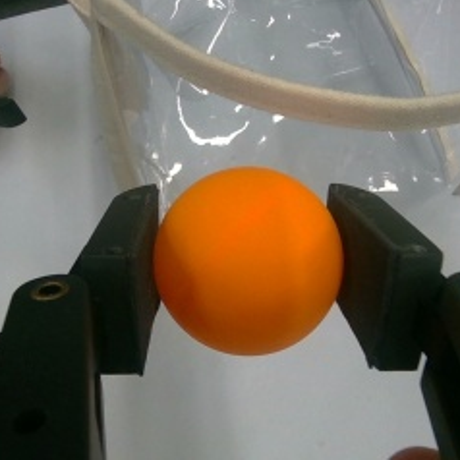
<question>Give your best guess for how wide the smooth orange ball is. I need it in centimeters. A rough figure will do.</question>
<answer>4</answer>
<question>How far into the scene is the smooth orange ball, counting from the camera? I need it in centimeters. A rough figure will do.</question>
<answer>9</answer>
